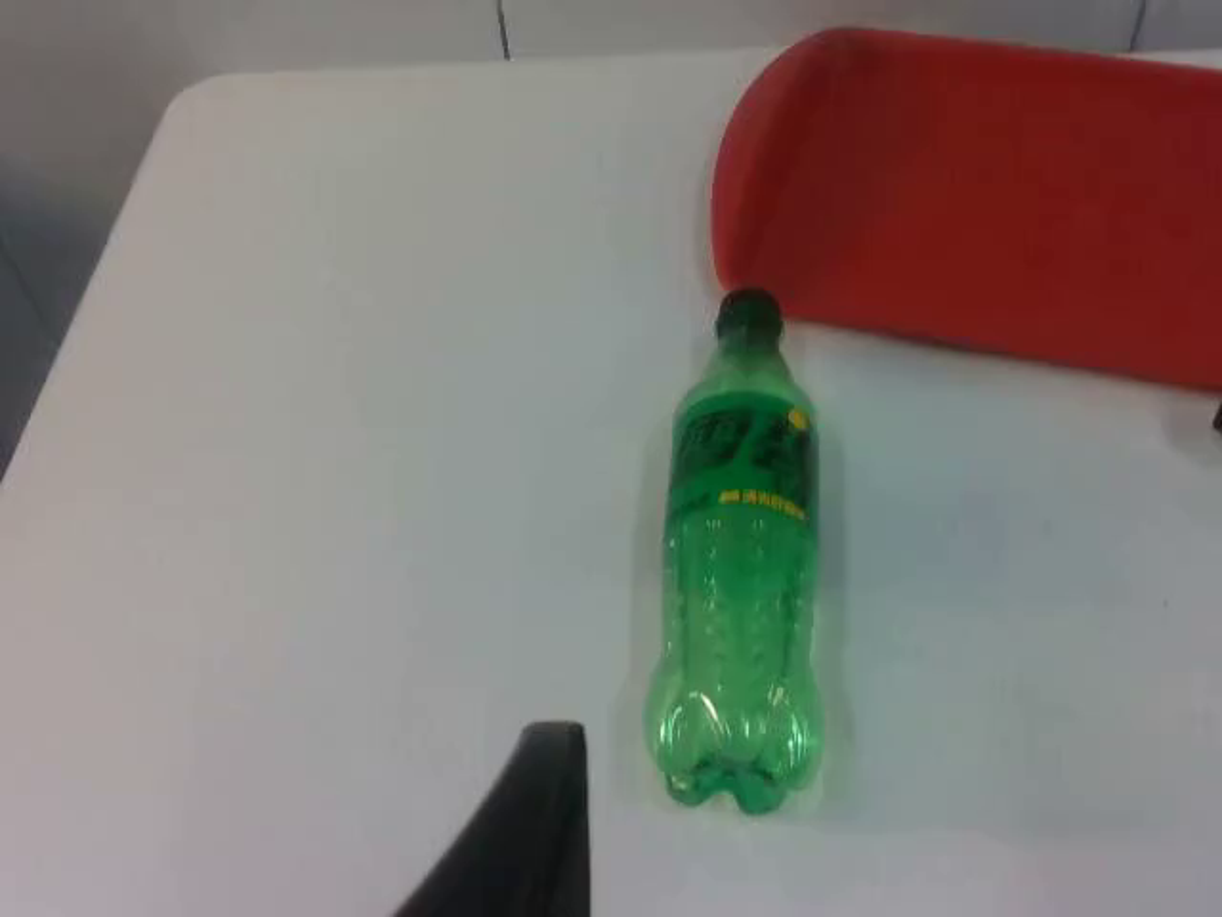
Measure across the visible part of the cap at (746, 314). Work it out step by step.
Actual span ≈ 2.8 cm
Edge pixels: (718, 314), (779, 314)
Apparent span = 779 − 718 = 61 px
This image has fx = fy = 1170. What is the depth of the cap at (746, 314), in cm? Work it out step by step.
Distance = focal length × actual span ÷ apparent span = 1170 × 2.8 ÷ 61 = 53.7 cm
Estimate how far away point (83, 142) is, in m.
0.79
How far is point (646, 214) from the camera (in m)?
0.64
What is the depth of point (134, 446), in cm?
54.6
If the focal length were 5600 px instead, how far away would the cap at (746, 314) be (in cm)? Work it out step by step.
Distance = focal length × actual span ÷ apparent span = 5600 × 2.8 ÷ 61 = 257.0 cm
